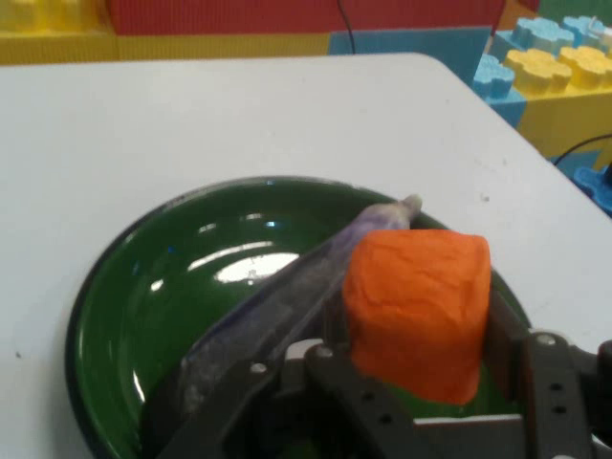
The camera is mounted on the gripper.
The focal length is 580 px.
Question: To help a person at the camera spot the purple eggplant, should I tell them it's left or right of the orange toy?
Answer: left

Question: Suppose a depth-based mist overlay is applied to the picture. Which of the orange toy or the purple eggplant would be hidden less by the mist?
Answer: the orange toy

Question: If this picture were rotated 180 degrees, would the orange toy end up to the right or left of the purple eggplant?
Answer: left

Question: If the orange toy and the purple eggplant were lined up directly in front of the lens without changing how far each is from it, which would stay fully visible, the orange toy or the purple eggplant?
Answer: the orange toy

